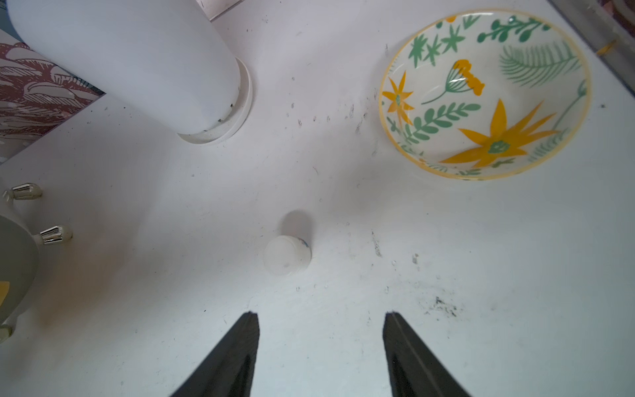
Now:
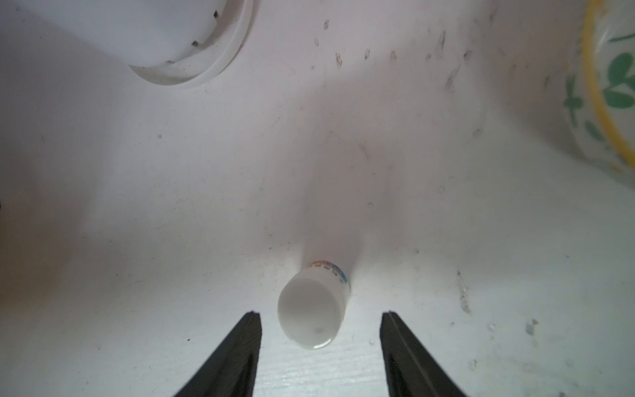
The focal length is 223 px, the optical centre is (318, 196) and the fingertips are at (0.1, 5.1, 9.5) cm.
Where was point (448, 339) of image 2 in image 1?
[371, 276]
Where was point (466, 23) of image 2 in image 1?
[363, 100]
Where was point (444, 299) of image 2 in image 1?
[366, 250]
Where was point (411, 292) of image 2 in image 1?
[347, 249]
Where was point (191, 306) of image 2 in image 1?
[208, 286]
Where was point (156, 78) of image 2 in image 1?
[194, 140]
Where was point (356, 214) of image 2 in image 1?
[313, 207]
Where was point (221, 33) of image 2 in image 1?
[234, 114]
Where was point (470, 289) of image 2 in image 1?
[380, 241]
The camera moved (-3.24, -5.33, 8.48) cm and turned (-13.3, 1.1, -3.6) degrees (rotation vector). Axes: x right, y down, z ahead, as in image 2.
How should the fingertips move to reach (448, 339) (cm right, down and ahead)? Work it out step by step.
In image 1: (371, 276)
Lens distortion: small
With the camera's turn undone = (371, 276) rotated by (13.3, -1.1, 3.6) degrees = (360, 224)
Shift in y = 224 - 339 = -115 px
Pixels from centre = 224 - 196 = 28 px
Depth = (focal length · move down - pixels from centre · move ahead) / shift = (223 · (-5.33) - 28 · 8.48) / (-115) = (-1188.59 - 237.44) / (-115) = -1426.03 / (-115) = 12.4 cm
Right of the camera ≈ 7.3 cm
Down from the camera ≈ 7.5 cm
From the fingertips = (right, down, depth) - fingertips = (7.3, 7.5, 12.4) - (0.1, 5.1, 9.5) = (7.2, 2.4, 2.9) cm
Is that point where the fingertips would close? no
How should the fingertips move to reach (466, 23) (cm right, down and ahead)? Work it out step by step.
In image 1: (363, 100)
Lens distortion: small
With the camera's turn undone = (363, 100) rotated by (13.3, -1.1, 3.6) degrees = (373, 35)
Shift in x = 373 - 466 = -93 px
Pixels from centre = 373 - 318 = 55 px
Depth = (focal length · move right - pixels from centre · move ahead) / shift = (223 · (-3.24) - 55 · 8.48) / (-93) = (-722.52 - 466.4) / (-93) = -1188.92 / (-93) = 12.8 cm
Right of the camera ≈ 8.5 cm
Down from the camera ≈ -9.3 cm
From the fingertips = (right, down, depth) - fingertips = (8.5, -9.3, 12.8) - (0.1, 5.1, 9.5) = (8.4, -14.4, 3.3) cm
Is that point where the fingertips would close? no
